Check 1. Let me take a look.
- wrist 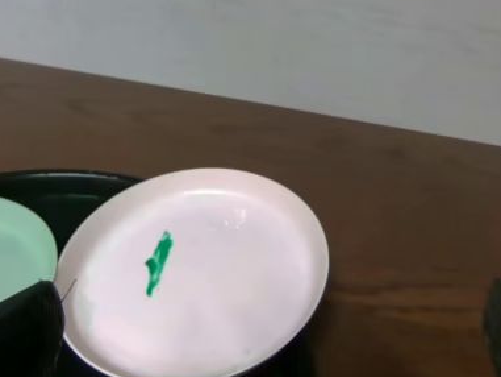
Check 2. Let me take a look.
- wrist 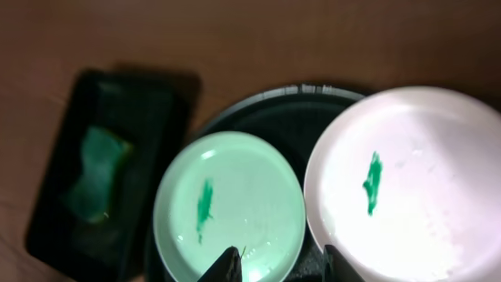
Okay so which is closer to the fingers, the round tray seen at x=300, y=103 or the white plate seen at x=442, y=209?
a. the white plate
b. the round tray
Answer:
a.
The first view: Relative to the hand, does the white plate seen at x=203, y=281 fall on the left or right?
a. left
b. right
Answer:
a.
